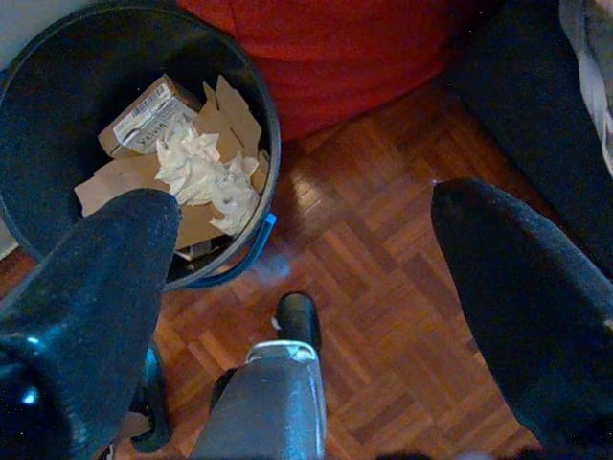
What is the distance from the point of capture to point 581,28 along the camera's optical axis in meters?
0.372

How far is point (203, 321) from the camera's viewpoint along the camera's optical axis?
2.142 feet

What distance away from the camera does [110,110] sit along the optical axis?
489 millimetres

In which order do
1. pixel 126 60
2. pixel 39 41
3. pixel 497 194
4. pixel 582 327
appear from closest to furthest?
pixel 582 327 < pixel 497 194 < pixel 39 41 < pixel 126 60

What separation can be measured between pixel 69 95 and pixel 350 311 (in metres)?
0.497

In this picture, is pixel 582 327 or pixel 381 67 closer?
pixel 582 327

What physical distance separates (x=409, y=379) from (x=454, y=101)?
472 mm

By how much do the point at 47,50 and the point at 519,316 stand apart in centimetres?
45.4

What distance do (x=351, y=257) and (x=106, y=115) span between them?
415mm

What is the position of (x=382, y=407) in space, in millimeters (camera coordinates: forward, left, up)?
(641, -135, -306)

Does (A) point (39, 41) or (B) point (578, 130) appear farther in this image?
(B) point (578, 130)

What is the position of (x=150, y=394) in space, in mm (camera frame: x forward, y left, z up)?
(632, 250, -278)

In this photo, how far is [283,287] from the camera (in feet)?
2.129

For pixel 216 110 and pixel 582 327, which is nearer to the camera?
pixel 582 327

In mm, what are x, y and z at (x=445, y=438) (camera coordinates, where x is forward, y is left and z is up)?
(638, -241, -357)

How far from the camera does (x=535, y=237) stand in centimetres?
6.7

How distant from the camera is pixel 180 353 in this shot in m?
0.657

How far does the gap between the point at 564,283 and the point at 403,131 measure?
617mm

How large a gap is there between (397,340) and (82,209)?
0.507 meters

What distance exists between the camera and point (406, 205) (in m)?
0.645

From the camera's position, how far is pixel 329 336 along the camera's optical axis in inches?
25.41

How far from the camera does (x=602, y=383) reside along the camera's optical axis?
0.180 ft

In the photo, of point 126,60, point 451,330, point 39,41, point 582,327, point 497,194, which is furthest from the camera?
point 451,330
